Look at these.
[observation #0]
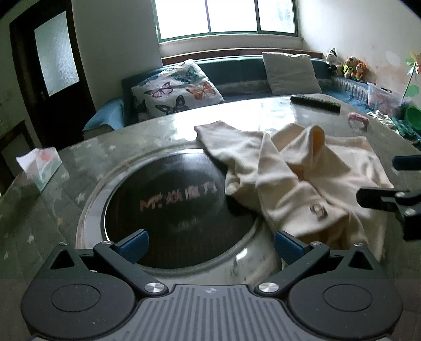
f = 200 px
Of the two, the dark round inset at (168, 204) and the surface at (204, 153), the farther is the surface at (204, 153).
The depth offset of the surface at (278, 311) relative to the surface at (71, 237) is -0.182 metres.
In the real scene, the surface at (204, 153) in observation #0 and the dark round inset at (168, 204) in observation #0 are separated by 0.134 metres, point to point.
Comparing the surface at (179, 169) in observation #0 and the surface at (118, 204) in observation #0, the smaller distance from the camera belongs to the surface at (118, 204) in observation #0.
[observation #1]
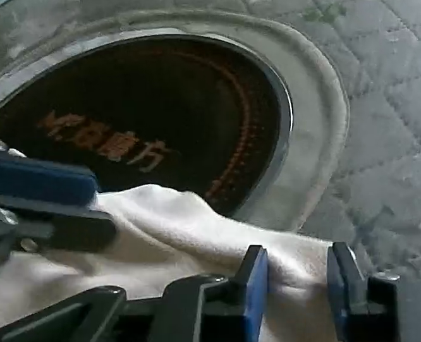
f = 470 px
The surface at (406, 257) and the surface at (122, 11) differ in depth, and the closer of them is the surface at (406, 257).
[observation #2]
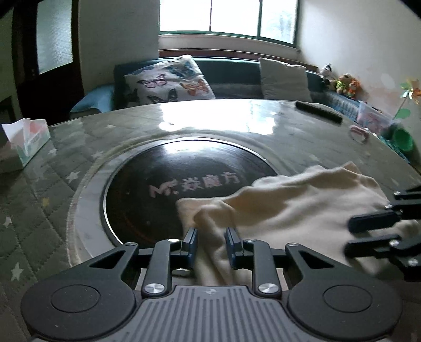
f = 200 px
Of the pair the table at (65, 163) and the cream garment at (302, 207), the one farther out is the table.
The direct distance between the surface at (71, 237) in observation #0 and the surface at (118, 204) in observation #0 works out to 0.095 metres.
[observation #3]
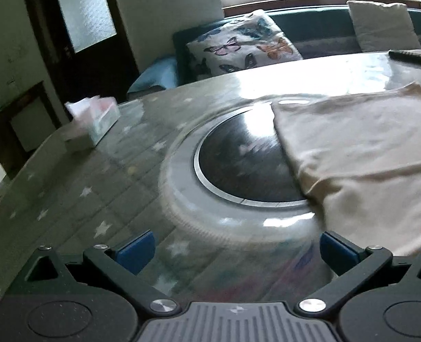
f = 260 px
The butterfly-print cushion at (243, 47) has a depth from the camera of 1.454 metres.
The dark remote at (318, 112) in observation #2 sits 0.522 metres from the camera.
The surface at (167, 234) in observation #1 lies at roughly 0.180 metres from the camera.
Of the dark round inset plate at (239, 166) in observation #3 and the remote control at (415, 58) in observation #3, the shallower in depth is the dark round inset plate.
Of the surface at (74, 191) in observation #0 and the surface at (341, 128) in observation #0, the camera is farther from the surface at (341, 128) in observation #0.
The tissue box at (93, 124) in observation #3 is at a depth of 0.459 metres.
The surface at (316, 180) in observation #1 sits 0.225 metres from the camera.
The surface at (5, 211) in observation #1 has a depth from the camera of 0.160 metres.
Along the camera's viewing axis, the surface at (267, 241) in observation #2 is 0.164 metres out.
